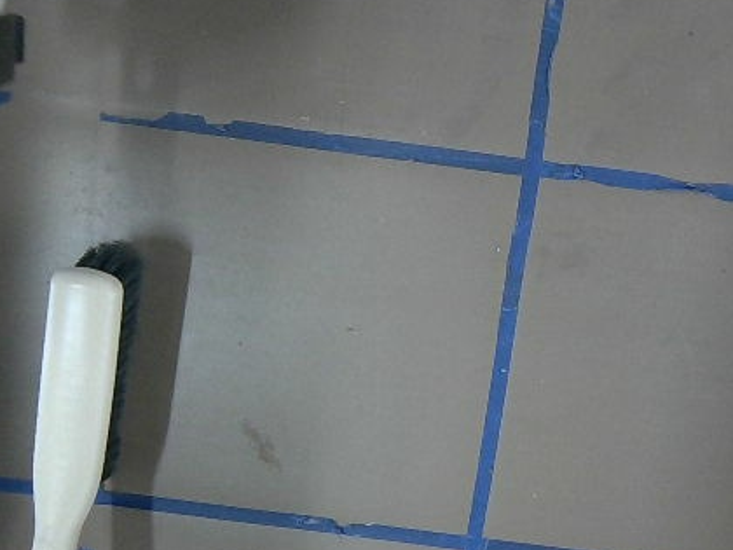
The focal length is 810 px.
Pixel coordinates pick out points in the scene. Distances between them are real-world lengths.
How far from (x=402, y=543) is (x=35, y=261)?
0.931ft

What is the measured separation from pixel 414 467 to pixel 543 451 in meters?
0.08

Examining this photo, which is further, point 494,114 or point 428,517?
point 428,517

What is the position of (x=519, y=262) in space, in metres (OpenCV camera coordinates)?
(0.090, -0.007, 0.476)

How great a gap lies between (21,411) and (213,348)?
0.13m

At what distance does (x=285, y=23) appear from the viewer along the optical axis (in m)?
0.46

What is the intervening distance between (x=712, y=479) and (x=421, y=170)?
0.26 metres

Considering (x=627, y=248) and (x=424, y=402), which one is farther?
(x=424, y=402)

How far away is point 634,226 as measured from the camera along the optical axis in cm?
46.5

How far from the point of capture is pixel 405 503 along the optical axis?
0.51 meters

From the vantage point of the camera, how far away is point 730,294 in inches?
18.39

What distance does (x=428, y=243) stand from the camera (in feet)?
1.57

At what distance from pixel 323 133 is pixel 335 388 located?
0.15m

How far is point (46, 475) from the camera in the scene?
449 mm

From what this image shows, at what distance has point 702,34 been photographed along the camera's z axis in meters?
0.44

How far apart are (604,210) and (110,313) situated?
28.2 centimetres

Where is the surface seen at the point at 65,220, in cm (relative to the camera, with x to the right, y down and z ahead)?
(-17.7, -3.2, 49.6)

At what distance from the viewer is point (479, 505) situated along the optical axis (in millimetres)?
507

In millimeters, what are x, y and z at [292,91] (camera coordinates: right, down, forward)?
(-42, -105, 470)

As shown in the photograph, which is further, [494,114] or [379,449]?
[379,449]

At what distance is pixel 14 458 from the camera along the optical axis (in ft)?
1.74
